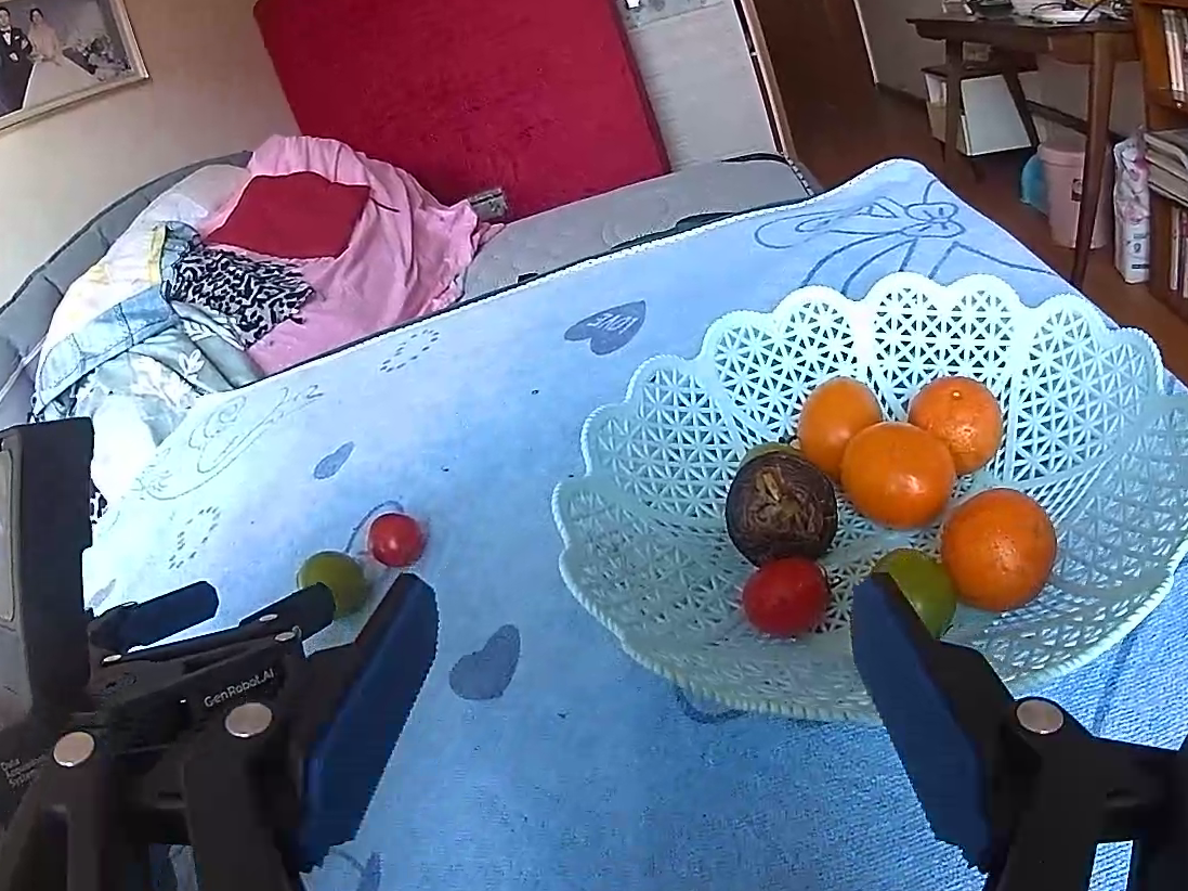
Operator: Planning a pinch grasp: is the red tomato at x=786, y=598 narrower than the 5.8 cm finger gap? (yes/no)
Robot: Yes
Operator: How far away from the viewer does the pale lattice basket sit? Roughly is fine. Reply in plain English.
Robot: Along the camera's viewing axis, the pale lattice basket is 19 cm out.
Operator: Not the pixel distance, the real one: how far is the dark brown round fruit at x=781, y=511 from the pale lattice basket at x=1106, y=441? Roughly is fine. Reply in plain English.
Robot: Between the dark brown round fruit at x=781, y=511 and the pale lattice basket at x=1106, y=441, the distance is 12 cm.
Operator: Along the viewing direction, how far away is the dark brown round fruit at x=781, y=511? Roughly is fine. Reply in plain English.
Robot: The dark brown round fruit at x=781, y=511 sits 21 cm from the camera.
